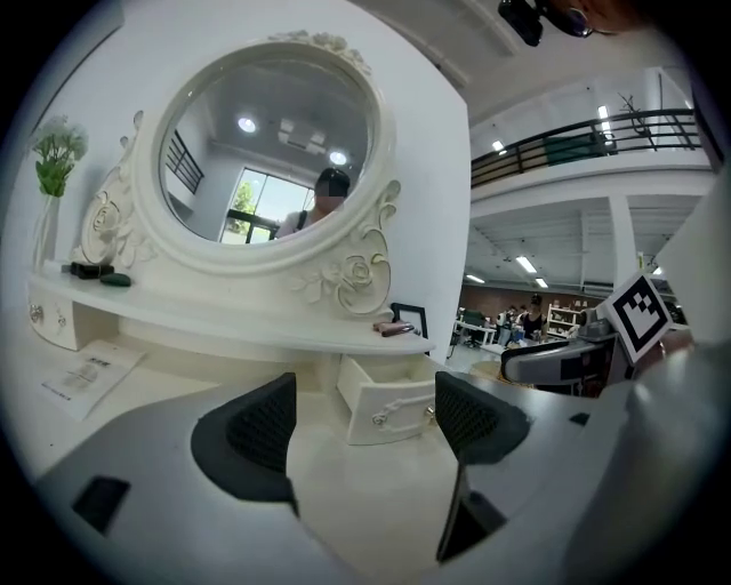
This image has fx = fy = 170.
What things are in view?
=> Mirror, vanity table, drawers, vase of flowers, paper, small frame, gripper, railing, people
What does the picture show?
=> A gripper's two dark fingers in front of a white vanity table with an ornate round mirror, in a large indoor space with people in the background.
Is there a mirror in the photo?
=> Yes, a round one
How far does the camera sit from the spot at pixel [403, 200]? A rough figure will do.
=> ~42 cm
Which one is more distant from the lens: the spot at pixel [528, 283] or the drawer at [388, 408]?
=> the spot at pixel [528, 283]
